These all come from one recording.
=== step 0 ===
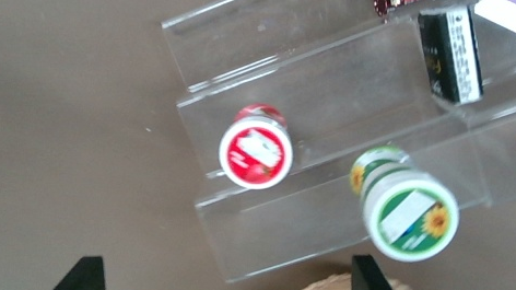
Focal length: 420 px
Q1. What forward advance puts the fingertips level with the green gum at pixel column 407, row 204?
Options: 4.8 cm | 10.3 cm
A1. 10.3 cm

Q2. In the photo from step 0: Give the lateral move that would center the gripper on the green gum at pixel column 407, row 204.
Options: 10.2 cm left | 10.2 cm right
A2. 10.2 cm right

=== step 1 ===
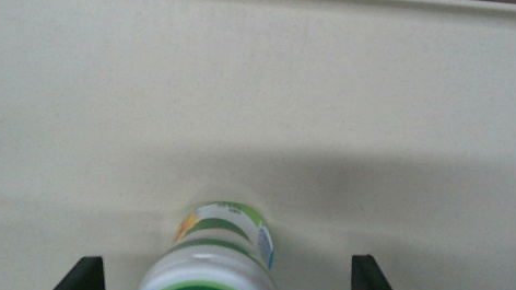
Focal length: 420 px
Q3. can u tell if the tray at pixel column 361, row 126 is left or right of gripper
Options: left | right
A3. right

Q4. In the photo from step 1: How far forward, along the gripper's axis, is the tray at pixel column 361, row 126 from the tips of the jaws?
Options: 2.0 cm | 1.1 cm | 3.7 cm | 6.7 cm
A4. 6.7 cm

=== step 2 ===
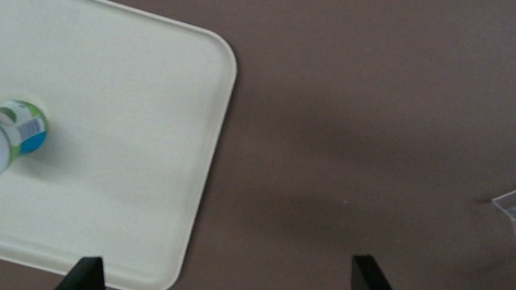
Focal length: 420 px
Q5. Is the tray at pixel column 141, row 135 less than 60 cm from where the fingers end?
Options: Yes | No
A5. Yes

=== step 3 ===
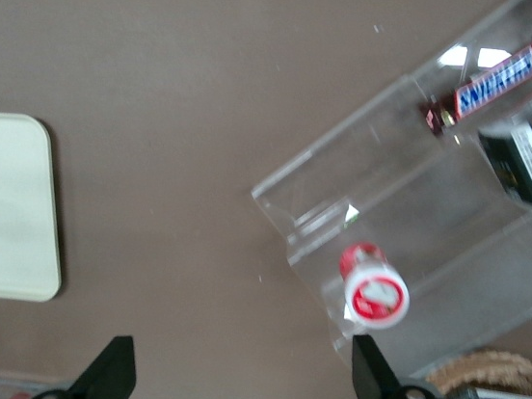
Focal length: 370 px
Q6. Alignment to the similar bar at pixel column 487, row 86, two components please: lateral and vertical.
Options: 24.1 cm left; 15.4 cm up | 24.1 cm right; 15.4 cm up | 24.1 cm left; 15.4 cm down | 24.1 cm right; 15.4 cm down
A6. 24.1 cm right; 15.4 cm up

